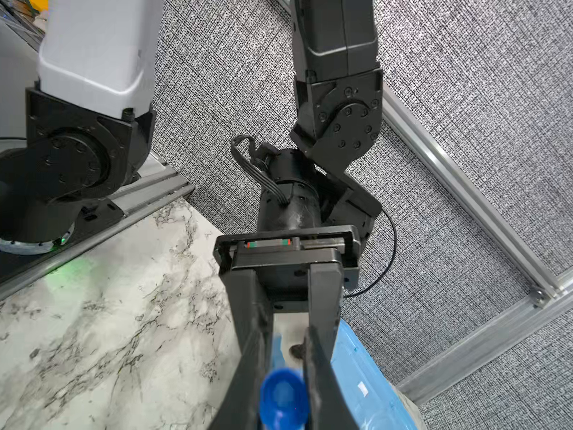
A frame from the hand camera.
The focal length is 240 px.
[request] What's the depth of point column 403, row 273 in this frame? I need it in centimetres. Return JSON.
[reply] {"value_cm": 57.7}
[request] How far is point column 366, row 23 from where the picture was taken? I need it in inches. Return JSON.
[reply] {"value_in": 6.6}
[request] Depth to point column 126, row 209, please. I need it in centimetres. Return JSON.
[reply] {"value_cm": 33.1}
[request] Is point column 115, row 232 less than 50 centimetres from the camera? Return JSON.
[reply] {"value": true}
